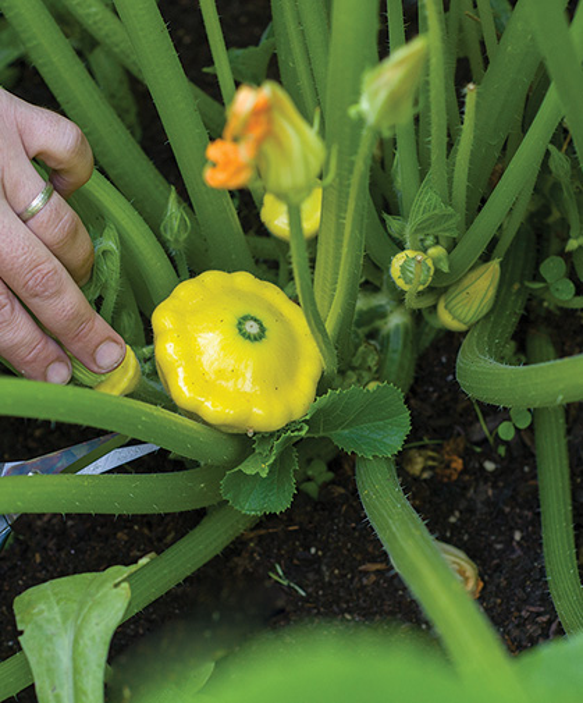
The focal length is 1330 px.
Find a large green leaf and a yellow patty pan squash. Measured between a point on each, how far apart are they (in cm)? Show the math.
Large green leaf: pixel (362, 419), depth ≈ 85.8 cm
Yellow patty pan squash: pixel (235, 352), depth ≈ 83.3 cm
Difference in the image plane ≈ 9.1 cm
Depth difference = 85.8 - 83.3 = 2.5 cm
Total distance = √(difference in the image plane² + depth difference²) = √(9.1² + 2.5²) = 9.4 cm
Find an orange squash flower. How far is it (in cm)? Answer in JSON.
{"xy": [266, 145], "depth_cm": 60.8}
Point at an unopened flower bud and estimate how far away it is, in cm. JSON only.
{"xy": [393, 87], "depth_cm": 60.5}
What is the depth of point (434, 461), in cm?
99.2
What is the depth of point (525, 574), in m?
0.947
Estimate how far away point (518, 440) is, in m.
0.992
